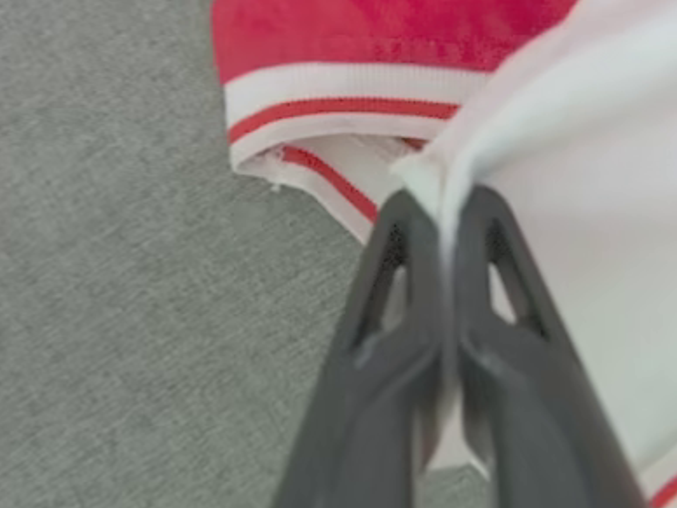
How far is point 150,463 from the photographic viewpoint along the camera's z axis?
201 millimetres

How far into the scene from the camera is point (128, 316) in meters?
0.202

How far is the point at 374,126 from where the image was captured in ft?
0.555

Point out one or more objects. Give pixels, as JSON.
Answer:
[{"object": "striped rib band", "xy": [335, 109]}]

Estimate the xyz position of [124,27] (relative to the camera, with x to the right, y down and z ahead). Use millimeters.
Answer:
(-50, -53, 202)

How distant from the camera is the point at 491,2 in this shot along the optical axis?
0.553ft

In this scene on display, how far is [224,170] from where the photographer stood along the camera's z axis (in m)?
0.194

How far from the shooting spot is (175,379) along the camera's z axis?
0.199 metres

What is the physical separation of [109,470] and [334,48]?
10.4cm

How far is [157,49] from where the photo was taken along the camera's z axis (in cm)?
19.9

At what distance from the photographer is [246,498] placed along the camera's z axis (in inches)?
7.65

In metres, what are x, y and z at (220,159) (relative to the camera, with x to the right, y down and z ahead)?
(-0.026, -0.021, 0.194)
